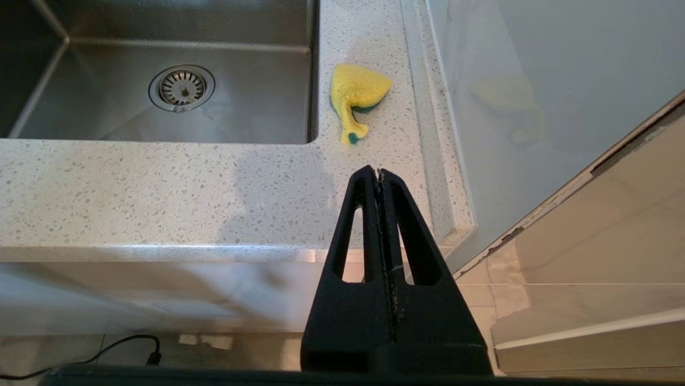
- Estimate depth: pixel (199, 95). Use a full sentence.
- The distance between the lens and pixel (199, 95) is 61.0 centimeters.
- By what amount is pixel (206, 83) deeper than pixel (512, 205)? Use a full sentence.
- From the viewpoint, pixel (206, 83) is farther than pixel (512, 205) by approximately 40.9 centimeters.
- Say which is more distant from the camera: pixel (481, 121) or pixel (180, 301). Use a full sentence.
- Ranking pixel (481, 121) and pixel (180, 301) by depth, the farther comes out as pixel (180, 301).
- Camera-to-pixel (501, 160) range? Use a full sentence.
- The camera sees pixel (501, 160) at a depth of 22.5 centimeters.
- Does the gap between the lens and pixel (154, 240) exceed 50 centimeters? (yes/no)
- no
